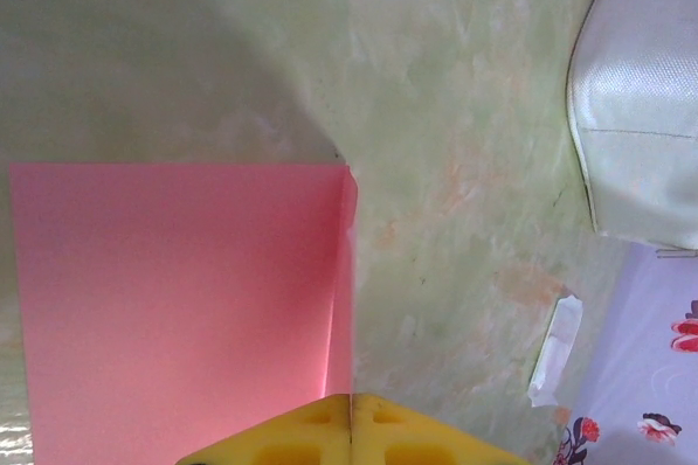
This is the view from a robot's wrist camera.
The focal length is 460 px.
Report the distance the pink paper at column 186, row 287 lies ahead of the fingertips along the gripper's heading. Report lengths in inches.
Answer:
~1.3 inches
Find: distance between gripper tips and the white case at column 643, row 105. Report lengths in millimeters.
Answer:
~279 millimeters
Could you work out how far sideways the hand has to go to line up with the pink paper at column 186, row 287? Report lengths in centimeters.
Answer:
left: 4.4 centimeters
